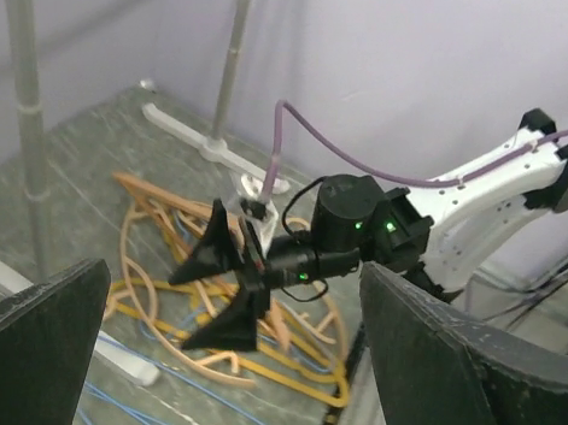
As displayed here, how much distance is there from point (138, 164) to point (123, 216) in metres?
0.14

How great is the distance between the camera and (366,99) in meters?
0.97

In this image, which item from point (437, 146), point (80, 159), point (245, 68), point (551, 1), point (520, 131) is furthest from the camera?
point (245, 68)

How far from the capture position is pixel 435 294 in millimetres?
762

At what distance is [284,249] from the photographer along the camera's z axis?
499 mm

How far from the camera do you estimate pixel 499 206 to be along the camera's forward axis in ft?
2.15

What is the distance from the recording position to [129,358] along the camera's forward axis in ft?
2.14

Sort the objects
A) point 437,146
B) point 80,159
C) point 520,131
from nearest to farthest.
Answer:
point 520,131
point 80,159
point 437,146

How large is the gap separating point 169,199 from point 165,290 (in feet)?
0.58

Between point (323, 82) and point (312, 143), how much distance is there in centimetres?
15.3

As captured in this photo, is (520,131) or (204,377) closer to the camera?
(520,131)

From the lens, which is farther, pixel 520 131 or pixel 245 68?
pixel 245 68

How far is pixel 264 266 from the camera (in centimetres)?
46.0

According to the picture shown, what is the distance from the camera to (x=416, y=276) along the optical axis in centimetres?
76.8

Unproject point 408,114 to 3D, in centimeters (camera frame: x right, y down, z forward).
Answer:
(24.5, -19.4, 95.4)

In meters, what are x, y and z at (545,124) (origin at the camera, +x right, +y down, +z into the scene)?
(0.307, -0.104, 0.574)

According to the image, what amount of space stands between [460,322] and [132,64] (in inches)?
43.17

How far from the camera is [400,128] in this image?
0.98 meters

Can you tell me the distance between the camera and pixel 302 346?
774 mm

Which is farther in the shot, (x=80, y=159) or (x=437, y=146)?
(x=437, y=146)

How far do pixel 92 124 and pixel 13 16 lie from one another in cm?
65.7

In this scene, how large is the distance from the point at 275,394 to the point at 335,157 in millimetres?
565

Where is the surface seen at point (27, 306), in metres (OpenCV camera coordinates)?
(-0.057, 0.021, 0.102)
